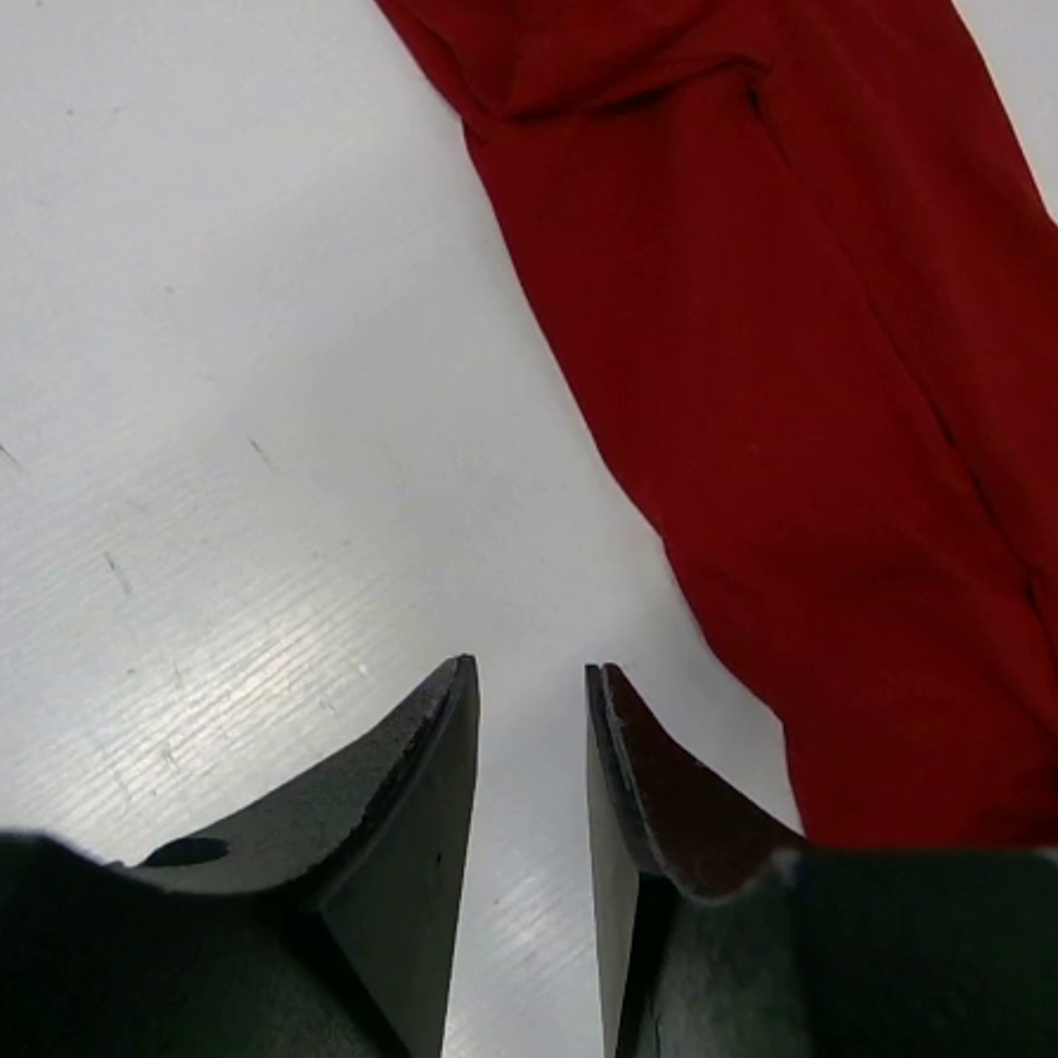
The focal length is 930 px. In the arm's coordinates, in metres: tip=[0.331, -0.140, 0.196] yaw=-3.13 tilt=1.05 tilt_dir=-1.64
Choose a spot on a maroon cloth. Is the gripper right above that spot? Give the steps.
Maroon cloth: at (876, 403)
Going straight down, the gripper lands at: (482, 701)
Offset right in the image ≈ 0.145 m
Offset up in the image ≈ 0.112 m
Image right, in the arm's axes = (cos(yaw), sin(yaw)) = (cos(-3.13), sin(-3.13)) = (-1.000, -0.012)
Image up, in the arm's axes = (-sin(yaw), cos(yaw)) = (0.012, -1.000)
Move = offset right × image right + offset up × image up = 0.145 × (-1.000, -0.012) + 0.112 × (0.012, -1.000) = (-0.144, -0.114) m
Target = tip + move = (0.331, -0.140) + (-0.144, -0.114) = (0.187, -0.254) m
Length of the move = √((-0.144)² + (-0.114)²) = 0.184 m
Lined up (within 0.02 m)? 0.184 ≥ 0.02, so no
